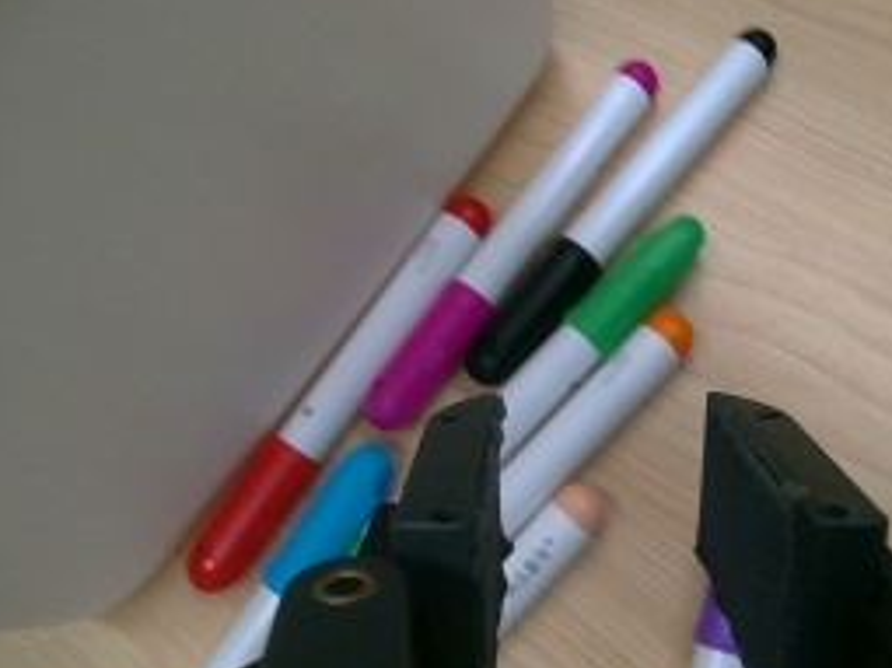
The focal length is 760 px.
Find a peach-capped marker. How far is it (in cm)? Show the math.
Position in the image: (550, 543)
Edge pixels: (521, 537), (562, 575)
Size in the image = sqrt((562 - 521)^2 + (575 - 537)^2) = 56 px
Real size: about 1.5 cm
Distance from the camera = focal length * real size / size in the image = 760 * 1.5 / 56 = 20.4 cm
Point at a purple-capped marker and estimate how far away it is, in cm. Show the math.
Position in the image: (421, 365)
Edge pixels: (375, 426), (649, 68)
Size in the image = sqrt((649 - 375)^2 + (426 - 68)^2) = 451 px
Real size: about 13.3 cm
Distance from the camera = focal length * real size / size in the image = 760 * 13.3 / 451 = 22.4 cm
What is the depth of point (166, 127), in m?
0.127
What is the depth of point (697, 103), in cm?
21.9
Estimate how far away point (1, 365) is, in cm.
12.8
